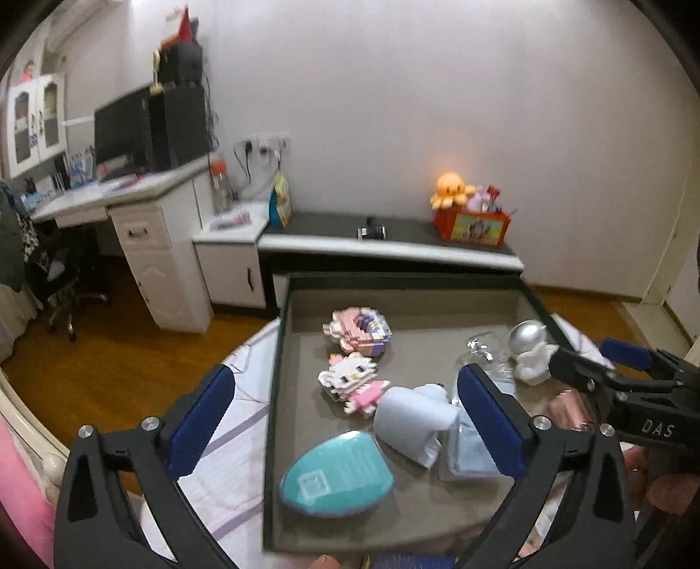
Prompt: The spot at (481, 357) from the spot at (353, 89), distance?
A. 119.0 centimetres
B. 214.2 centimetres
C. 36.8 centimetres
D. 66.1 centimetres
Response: A. 119.0 centimetres

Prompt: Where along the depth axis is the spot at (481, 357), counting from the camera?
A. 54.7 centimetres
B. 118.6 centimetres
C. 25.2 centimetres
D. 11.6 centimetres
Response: C. 25.2 centimetres

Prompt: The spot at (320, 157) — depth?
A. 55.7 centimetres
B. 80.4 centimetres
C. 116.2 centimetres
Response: C. 116.2 centimetres

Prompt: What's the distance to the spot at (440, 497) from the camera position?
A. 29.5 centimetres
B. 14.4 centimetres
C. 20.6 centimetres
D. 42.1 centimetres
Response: B. 14.4 centimetres

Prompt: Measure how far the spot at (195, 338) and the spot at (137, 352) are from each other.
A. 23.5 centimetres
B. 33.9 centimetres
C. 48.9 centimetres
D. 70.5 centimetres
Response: B. 33.9 centimetres

